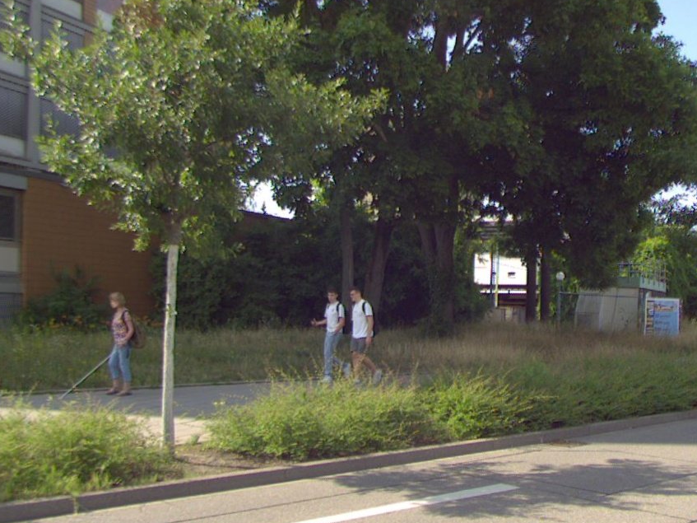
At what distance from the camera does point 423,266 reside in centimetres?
3129

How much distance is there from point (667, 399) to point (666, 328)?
1622cm

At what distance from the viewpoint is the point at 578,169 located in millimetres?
19810

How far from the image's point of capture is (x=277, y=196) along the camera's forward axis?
1926 cm

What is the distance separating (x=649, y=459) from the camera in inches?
344

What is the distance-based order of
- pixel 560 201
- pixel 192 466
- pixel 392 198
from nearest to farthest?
pixel 192 466, pixel 392 198, pixel 560 201

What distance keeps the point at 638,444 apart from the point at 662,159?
1073 centimetres

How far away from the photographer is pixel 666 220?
52.4ft

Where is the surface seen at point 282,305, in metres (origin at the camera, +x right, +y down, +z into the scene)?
(-2.42, 1.62, 31.20)

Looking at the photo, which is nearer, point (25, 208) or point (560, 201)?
point (560, 201)

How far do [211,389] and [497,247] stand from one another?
63.0 ft

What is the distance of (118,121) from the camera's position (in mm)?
7198

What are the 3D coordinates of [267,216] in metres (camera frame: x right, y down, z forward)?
(-3.22, -1.72, 33.86)

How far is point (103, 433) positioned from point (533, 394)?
5383 mm

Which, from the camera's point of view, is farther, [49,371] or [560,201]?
[560,201]

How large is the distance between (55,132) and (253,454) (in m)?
3.71

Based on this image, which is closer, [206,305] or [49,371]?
[49,371]

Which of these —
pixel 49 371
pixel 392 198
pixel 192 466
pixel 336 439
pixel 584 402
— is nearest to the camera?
pixel 192 466

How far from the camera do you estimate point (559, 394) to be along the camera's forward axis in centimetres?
1098

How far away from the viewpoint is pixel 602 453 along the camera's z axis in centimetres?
919

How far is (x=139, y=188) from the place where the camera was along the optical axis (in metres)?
8.08

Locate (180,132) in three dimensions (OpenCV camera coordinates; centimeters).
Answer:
(-147, -110, 762)

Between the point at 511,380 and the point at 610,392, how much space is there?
1.85 meters
